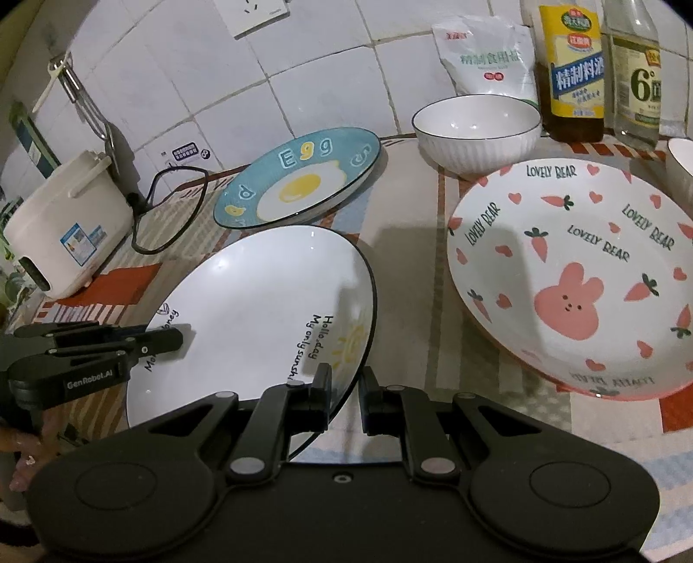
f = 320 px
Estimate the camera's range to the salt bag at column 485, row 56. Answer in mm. 256 millimetres
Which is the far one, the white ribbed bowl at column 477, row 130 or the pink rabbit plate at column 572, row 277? the white ribbed bowl
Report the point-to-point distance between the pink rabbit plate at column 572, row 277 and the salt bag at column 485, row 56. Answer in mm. 273 millimetres
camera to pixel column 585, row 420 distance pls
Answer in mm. 119 millimetres
